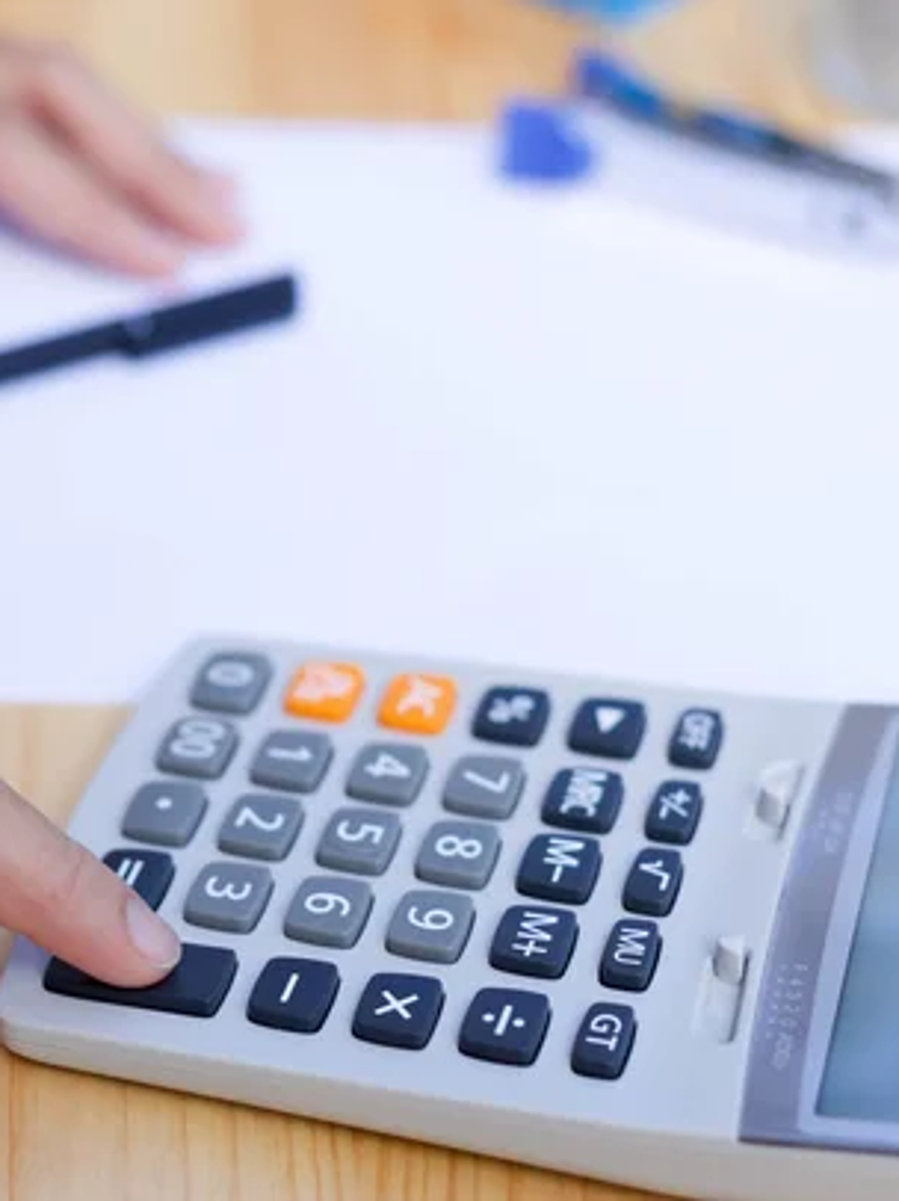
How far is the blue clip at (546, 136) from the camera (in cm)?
66.5
